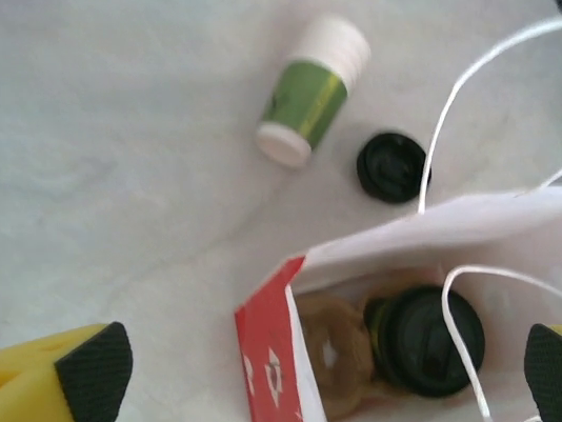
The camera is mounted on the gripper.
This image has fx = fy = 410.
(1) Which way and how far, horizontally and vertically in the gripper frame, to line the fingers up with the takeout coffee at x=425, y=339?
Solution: To center the takeout coffee at x=425, y=339 on the tool axis, the gripper moves 0.079 meters right and 0.174 meters down.
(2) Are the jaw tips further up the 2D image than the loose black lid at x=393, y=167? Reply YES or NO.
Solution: NO.
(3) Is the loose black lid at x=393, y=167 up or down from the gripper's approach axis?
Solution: To aim directly at the loose black lid at x=393, y=167, the end effector must shift, in its own frame, down.
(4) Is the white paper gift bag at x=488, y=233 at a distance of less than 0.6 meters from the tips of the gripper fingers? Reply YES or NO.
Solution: YES
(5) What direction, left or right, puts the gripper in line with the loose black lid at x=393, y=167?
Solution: Right for the loose black lid at x=393, y=167.
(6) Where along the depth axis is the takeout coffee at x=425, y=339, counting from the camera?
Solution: Somewhere near 0.323 meters.
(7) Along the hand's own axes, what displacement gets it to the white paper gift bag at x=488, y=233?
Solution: It's 0.126 meters right, 0.096 meters down and 0.202 meters forward in the gripper's frame.
